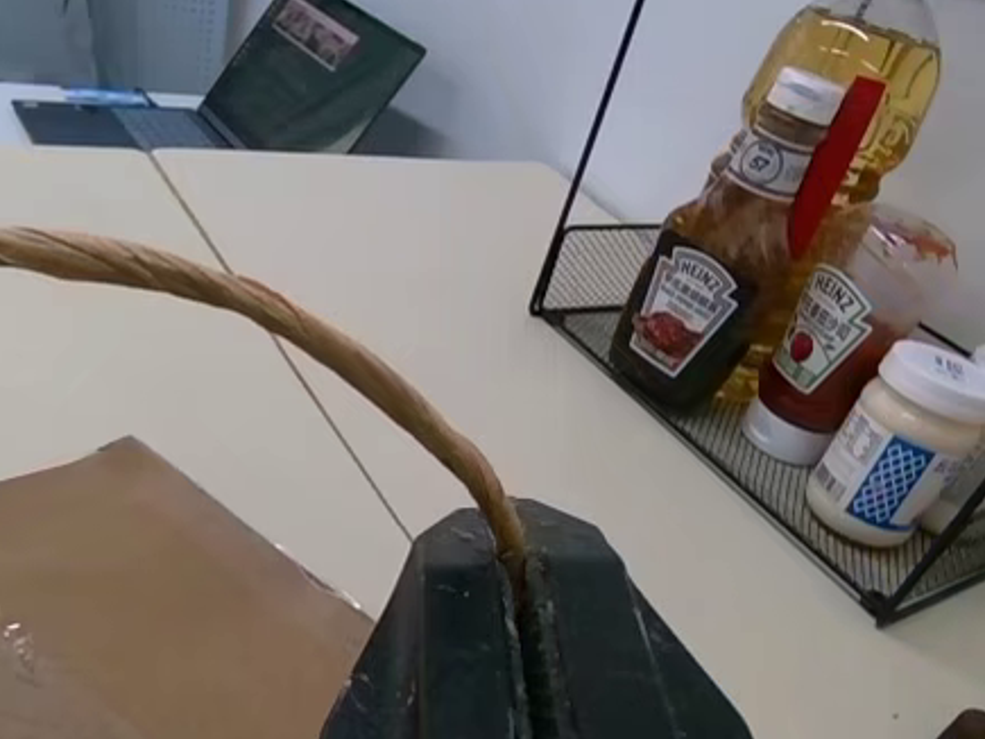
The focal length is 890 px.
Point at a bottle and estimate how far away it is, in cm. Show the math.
Location: (682, 329)
Edges: (649, 394), (816, 77)
Apparent span = sqrt((816 - 649)**2 + (394 - 77)**2) = 358 px
True span ~ 18.6 cm
Depth = focal length * true span / apparent span = 890 * 18.6 / 358 = 46.2 cm
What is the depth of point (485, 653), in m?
0.068
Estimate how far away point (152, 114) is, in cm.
114.9
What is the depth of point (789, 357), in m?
0.495
